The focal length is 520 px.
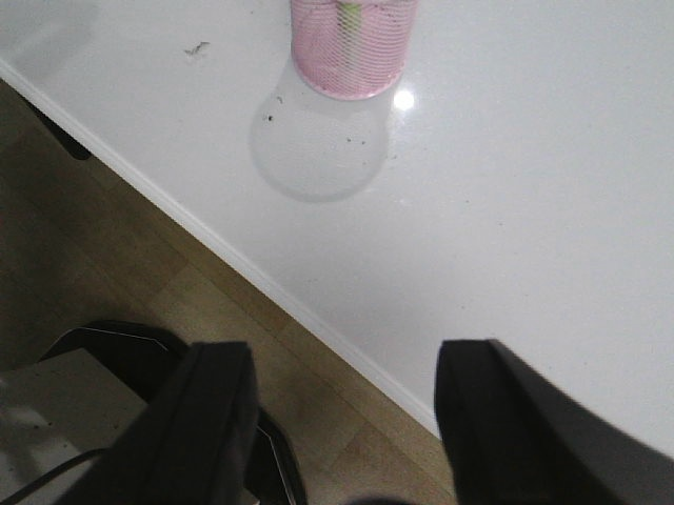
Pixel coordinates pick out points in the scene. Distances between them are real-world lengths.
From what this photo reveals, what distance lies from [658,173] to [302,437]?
848 mm

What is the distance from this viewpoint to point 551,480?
7.7cm

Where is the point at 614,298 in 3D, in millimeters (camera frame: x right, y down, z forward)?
(173, 36, 322)

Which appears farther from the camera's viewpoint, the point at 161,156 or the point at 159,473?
the point at 161,156

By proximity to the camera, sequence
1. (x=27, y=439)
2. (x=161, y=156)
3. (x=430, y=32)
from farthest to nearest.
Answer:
(x=27, y=439), (x=430, y=32), (x=161, y=156)

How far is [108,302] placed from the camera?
1.10 metres

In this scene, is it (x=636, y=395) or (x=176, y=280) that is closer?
(x=636, y=395)

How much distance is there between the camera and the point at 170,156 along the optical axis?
343 mm

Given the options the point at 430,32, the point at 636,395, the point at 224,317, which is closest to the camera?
the point at 636,395

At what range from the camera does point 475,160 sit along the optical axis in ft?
1.14

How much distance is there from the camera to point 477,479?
3.40 inches

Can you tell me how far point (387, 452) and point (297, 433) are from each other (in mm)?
179

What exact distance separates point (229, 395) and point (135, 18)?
0.36 metres

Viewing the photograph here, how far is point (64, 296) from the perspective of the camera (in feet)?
3.60

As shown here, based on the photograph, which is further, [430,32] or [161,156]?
[430,32]

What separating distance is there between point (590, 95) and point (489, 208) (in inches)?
4.51

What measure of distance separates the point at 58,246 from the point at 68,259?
38 mm

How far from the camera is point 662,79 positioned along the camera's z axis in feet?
1.21

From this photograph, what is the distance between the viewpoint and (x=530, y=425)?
8.6cm

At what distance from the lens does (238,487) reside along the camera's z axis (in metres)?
0.09

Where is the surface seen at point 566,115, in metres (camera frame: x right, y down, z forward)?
(0.159, -0.086, 0.358)

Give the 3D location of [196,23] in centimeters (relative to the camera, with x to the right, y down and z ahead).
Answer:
(-9.8, -15.5, 37.2)

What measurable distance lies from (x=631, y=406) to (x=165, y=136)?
1.090ft
